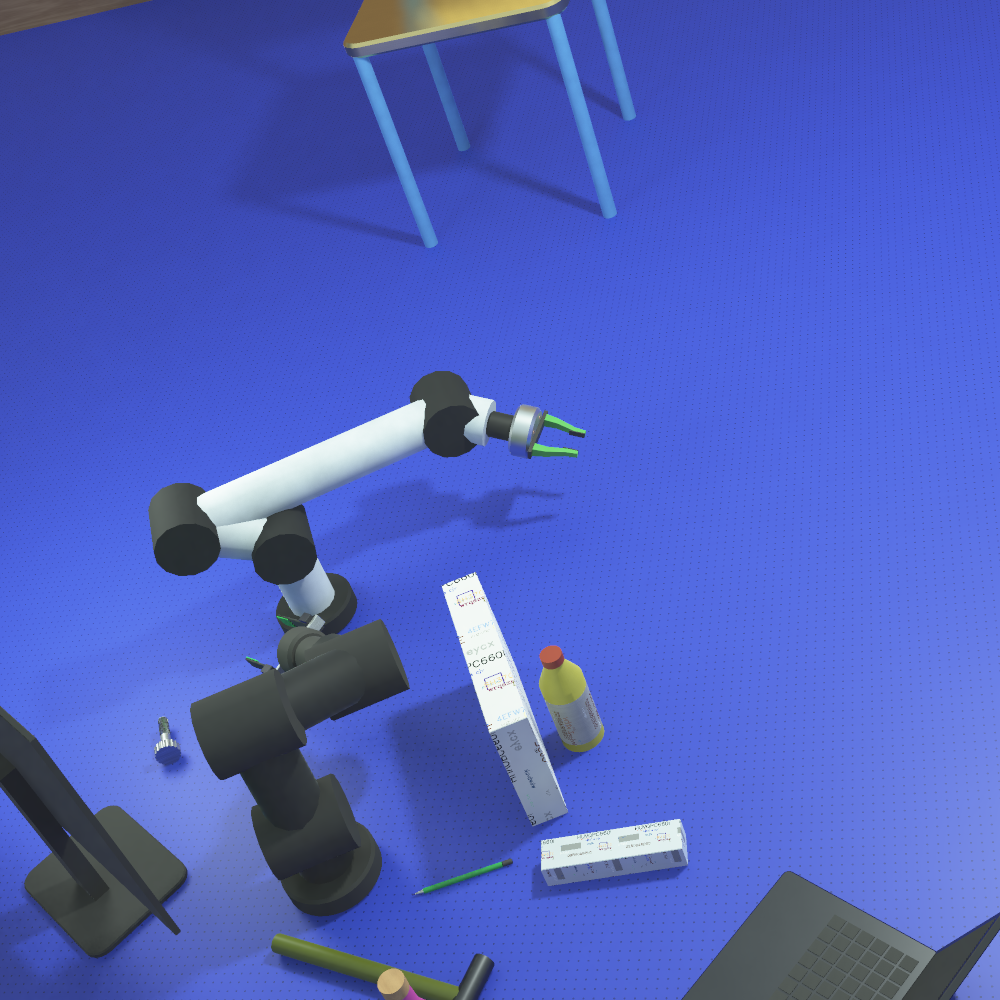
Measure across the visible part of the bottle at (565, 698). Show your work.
Actual span ~ 5.9 cm
Edges: (547, 706), (589, 690)
Span in pixels = sqrt((589 - 547)**2 + (706 - 690)**2) = 45 px
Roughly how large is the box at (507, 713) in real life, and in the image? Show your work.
Actual span ~ 34.4 cm
Edges: (459, 579), (546, 820)
Span in pixels = sqrt((546 - 459)**2 + (820 - 579)**2) = 256 px
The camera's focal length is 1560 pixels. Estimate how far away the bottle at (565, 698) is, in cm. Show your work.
Distance = focal length * actual span / span in pixels = 1560 * 5.9 / 45 = 204.5 cm
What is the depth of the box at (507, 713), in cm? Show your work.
Distance = focal length * actual span / span in pixels = 1560 * 34.4 / 256 = 209.6 cm
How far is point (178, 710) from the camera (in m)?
2.394
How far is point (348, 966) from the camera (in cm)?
192.5
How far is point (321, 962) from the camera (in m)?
1.946
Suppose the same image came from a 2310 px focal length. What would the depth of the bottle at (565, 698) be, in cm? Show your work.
Distance = focal length * actual span / span in pixels = 2310 * 5.9 / 45 = 302.9 cm
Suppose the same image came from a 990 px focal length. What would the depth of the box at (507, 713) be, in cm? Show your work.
Distance = focal length * actual span / span in pixels = 990 * 34.4 / 256 = 133.0 cm
